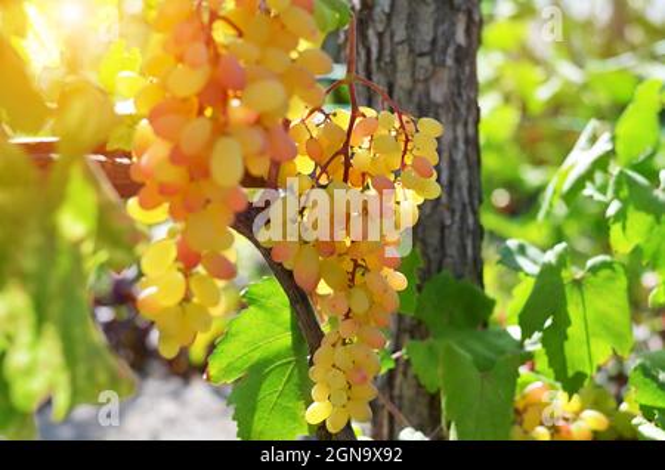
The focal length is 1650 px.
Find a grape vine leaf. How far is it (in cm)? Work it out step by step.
Pixel: (263, 367)
Edges: (257, 283), (269, 438)
Apparent size = √((269 - 257)² + (438 - 283)²) = 155 px
Actual size ≈ 11.0 cm
Distance from the camera = focal length × actual size / apparent size = 1650 × 11.0 / 155 = 117.1 cm
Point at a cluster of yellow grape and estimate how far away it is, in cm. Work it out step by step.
Pixel: (355, 259)
Edges: (334, 430), (373, 111)
Apparent size = √((373 - 334)² + (430 - 111)²) = 321 px
Actual size ≈ 19.1 cm
Distance from the camera = focal length × actual size / apparent size = 1650 × 19.1 / 321 = 98.2 cm
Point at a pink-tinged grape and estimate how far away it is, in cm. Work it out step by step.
Pixel: (226, 163)
Edges: (226, 138), (228, 186)
Apparent size = √((228 - 226)² + (186 - 138)²) = 48 px
Actual size ≈ 2.3 cm
Distance from the camera = focal length × actual size / apparent size = 1650 × 2.3 / 48 = 79.1 cm
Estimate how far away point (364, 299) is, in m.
0.971
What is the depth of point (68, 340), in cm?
72.5
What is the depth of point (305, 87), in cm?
85.6
